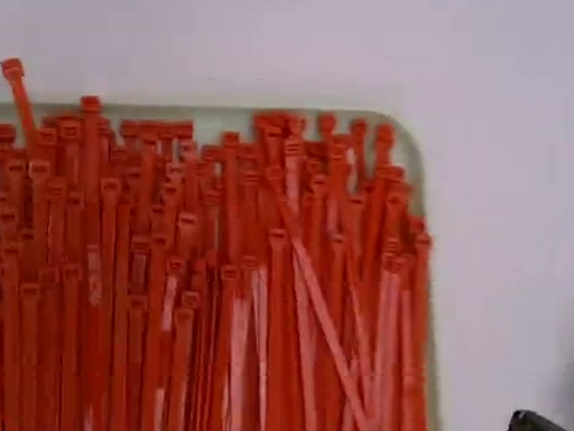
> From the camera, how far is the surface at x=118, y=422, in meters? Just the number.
0.238
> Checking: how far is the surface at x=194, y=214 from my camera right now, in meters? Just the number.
0.264
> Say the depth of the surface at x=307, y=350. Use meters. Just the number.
0.271
